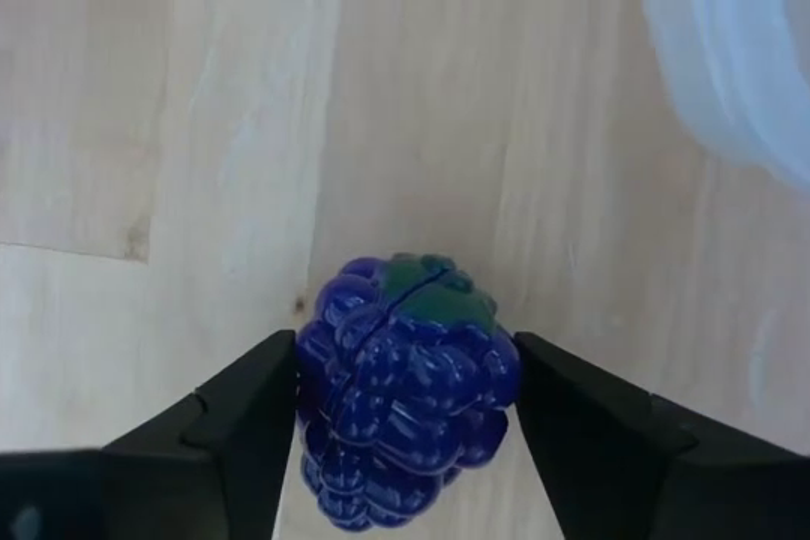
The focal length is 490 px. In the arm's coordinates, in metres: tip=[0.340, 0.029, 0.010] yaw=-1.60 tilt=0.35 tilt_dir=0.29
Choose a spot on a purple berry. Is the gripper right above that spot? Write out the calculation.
Purple berry: at (401, 393)
Going straight down, the gripper lands at: (413, 358)
Offset right in the image ~ -0.002 m
Offset up in the image ~ -0.002 m
Image right, in the arm's axes = (cos(yaw), sin(yaw)) = (cos(-1.60), sin(-1.60)) = (-0.029, -1.000)
Image up, in the arm's axes = (-sin(yaw), cos(yaw)) = (1.000, -0.029)
Move = offset right * image right + offset up * image up = -0.002 * (-0.029, -1.000) + (-0.002) * (1.000, -0.029) = (-0.002, 0.002) m
Goal = tip + move = (0.340, 0.029) + (-0.002, 0.002) = (0.338, 0.031) m
Length of the move = sqrt((-0.002)**2 + 0.002**2) = 0.003 m
Lined up (within 0.02 m)? 0.003 < 0.02, so yes
